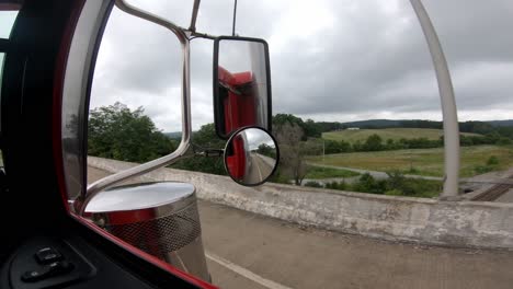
please estimate depth for the perforated chrome heat shield
Give it in feet. Just the number.
4.4
what is distance of the spot at pixel (166,235) to the camera
Give it in feet. Just the number.
4.5
What's the camera depth reading for the spot at pixel (2,219) in feet? Just the number.
4.1
